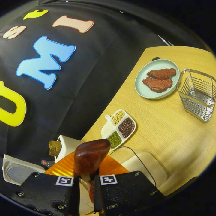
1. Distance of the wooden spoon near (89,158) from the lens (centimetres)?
6.8 centimetres
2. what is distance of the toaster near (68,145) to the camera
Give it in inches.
12.8 inches
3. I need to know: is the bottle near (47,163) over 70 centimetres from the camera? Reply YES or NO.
NO
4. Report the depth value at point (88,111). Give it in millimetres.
623 millimetres
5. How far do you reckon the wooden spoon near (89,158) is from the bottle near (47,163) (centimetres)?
39.8 centimetres
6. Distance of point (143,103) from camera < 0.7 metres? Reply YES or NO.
YES
